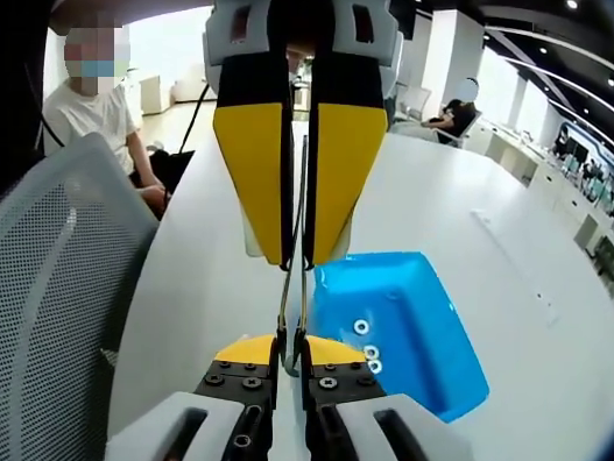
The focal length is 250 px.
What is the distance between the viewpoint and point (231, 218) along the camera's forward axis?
32.3 centimetres

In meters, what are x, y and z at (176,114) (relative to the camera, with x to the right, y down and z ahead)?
(-1.978, -1.778, 3.091)

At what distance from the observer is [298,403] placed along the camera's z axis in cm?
16.2

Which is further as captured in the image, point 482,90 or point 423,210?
point 482,90

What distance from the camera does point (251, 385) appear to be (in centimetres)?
6.4

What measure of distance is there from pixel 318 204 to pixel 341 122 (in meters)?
0.023

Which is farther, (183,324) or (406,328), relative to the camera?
(406,328)

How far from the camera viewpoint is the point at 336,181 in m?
0.064

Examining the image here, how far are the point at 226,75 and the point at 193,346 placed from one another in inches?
8.15

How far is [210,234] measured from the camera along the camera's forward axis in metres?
0.293

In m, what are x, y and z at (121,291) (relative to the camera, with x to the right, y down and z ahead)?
(-0.212, 0.072, 0.220)

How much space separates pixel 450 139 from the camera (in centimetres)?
181.0

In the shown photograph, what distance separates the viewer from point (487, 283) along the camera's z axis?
28.7 centimetres

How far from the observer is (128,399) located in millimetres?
126

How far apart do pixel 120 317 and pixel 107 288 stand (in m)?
0.036

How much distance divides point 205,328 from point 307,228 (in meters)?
0.184

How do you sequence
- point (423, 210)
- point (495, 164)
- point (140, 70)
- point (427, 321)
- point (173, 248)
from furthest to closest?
1. point (140, 70)
2. point (495, 164)
3. point (423, 210)
4. point (173, 248)
5. point (427, 321)

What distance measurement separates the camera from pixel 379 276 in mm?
243

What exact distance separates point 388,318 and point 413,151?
59.1 cm

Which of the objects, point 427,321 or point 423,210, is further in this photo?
point 423,210

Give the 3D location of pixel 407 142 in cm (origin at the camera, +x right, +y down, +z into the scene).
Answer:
(33.5, -28.9, 73.5)

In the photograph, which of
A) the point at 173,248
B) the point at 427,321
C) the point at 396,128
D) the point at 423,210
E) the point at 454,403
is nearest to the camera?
the point at 454,403

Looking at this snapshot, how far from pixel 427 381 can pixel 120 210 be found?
387mm
